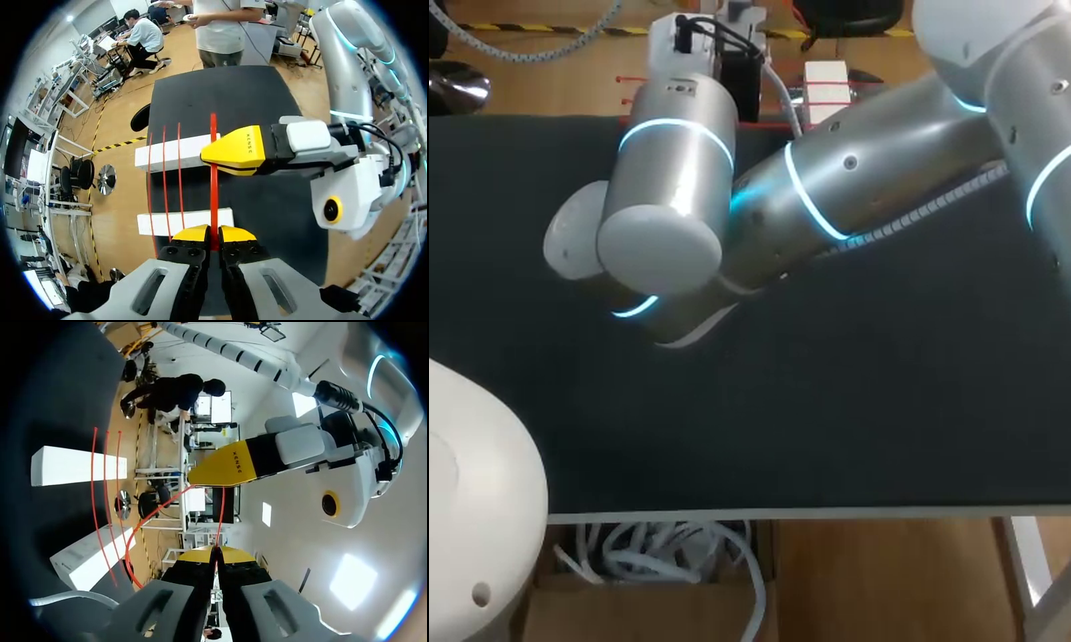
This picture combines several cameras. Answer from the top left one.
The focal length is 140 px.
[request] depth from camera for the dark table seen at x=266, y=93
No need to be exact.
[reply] ~57 centimeters
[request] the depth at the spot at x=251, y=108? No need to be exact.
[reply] ~55 centimeters
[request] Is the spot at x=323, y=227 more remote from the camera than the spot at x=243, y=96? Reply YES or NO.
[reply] NO
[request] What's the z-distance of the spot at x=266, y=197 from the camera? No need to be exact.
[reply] ~46 centimeters
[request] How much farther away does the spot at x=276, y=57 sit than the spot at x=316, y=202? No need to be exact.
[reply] ~157 centimeters
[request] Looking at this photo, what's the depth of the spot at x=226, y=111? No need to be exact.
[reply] ~55 centimeters
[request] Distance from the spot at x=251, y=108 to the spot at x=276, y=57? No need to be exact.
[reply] ~214 centimeters
